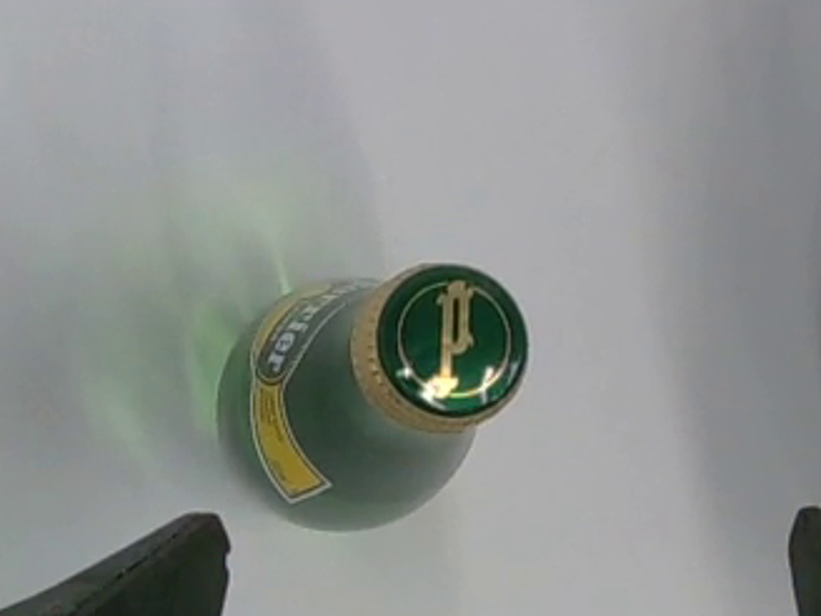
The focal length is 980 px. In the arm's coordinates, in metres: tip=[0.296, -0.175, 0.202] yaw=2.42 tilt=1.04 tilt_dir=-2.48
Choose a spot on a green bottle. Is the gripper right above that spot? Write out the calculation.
Green bottle: pixel (349, 421)
Going straight down, the gripper lands at: (335, 539)
Error right in the image: about -0.018 m
Error up in the image: about 0.022 m
Image right, in the arm's axes = (cos(yaw), sin(yaw)) = (cos(2.42), sin(2.42)) = (-0.751, 0.661)
Image up, in the arm's axes = (-sin(yaw), cos(yaw)) = (-0.661, -0.751)
Move = error right * image right + error up * image up = -0.018 * (-0.751, 0.661) + 0.022 * (-0.661, -0.751) = (-0.001, -0.028) m
Target = tip + move = (0.296, -0.175) + (-0.001, -0.028) = (0.295, -0.203) m
Distance to move = sqrt((-0.001)^2 + (-0.028)^2) = 0.028 m
Lined up (within 0.02 m)? 0.028 >= 0.02, so no
